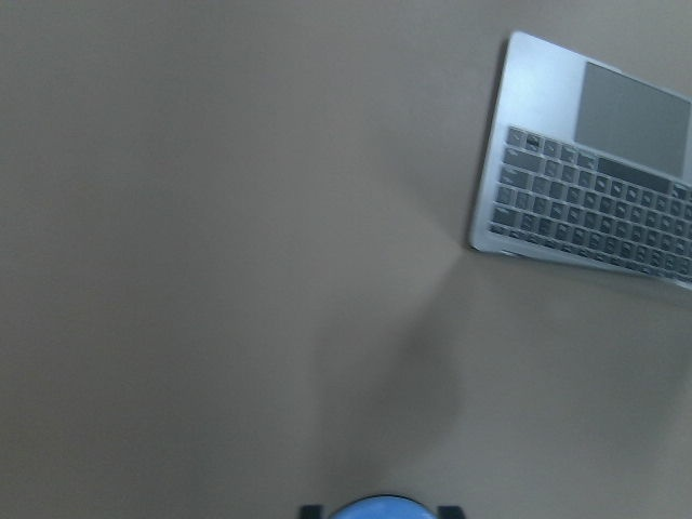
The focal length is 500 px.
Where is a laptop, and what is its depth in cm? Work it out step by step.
Position in the image: (585, 186)
Edge pixels: (579, 265), (612, 67)
Size in pixels = √((612 - 579)² + (265 - 67)²) = 201 px
Physical size ≈ 20.1 cm
Distance from the camera = focal length · physical size / size in pixels = 500 · 20.1 / 201 = 50.0 cm
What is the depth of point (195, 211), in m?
0.39
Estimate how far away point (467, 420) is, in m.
0.45
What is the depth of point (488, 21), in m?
0.47
